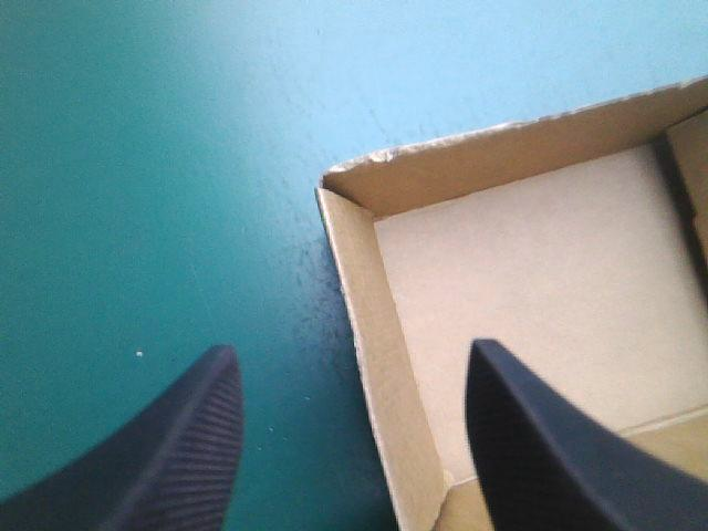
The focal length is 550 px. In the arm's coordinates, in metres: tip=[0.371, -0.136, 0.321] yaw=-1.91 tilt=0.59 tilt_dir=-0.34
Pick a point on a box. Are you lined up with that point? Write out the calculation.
Box: at (547, 237)
Spot straight below the gripper: (354, 369)
Gap right in the picture ≈ 0.134 m
Gap up in the picture ≈ 0.084 m
Picture right, in the arm's axes = (cos(yaw), sin(yaw)) = (cos(-1.91), sin(-1.91)) = (-0.333, -0.943)
Picture up, in the arm's axes = (-sin(yaw), cos(yaw)) = (0.943, -0.333)
Move = gap right · picture right + gap up · picture up = 0.134 · (-0.333, -0.943) + 0.084 · (0.943, -0.333) = (0.035, -0.154) m
New position = tip + move = (0.371, -0.136) + (0.035, -0.154) = (0.406, -0.290) m
Distance to move = √(0.035² + (-0.154)²) = 0.158 m
Lined up (within 0.02 m)? 0.158 ≥ 0.02, so no
